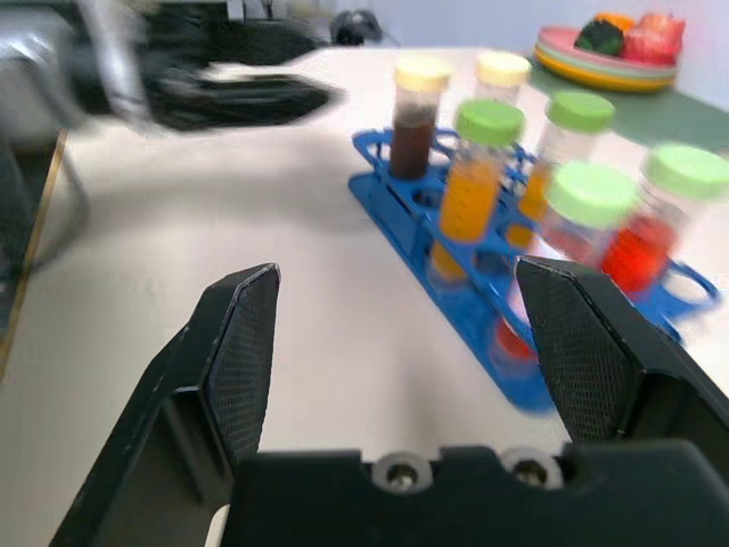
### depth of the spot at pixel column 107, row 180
35.1 centimetres

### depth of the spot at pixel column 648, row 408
6.4 centimetres

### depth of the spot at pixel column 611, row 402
6.8 centimetres

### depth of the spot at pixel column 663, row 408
6.3 centimetres

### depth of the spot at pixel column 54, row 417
20.6 centimetres

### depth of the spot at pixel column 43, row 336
23.9 centimetres

